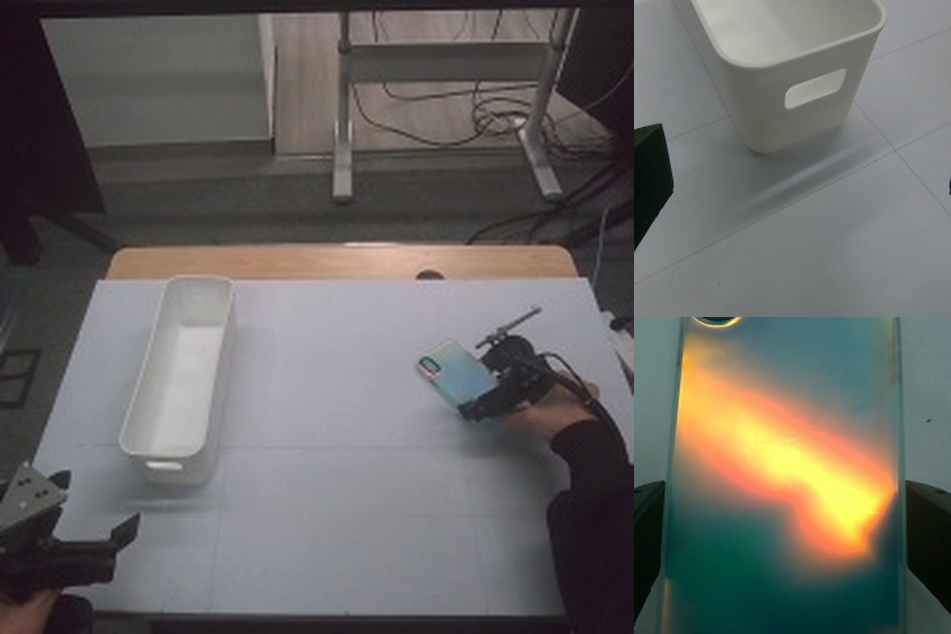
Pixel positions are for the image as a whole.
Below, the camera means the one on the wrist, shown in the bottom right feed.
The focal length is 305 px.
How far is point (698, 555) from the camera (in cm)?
8.3
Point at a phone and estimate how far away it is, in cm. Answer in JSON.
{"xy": [782, 500], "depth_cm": 8.4}
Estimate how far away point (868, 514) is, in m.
0.082
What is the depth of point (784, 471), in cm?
8.5
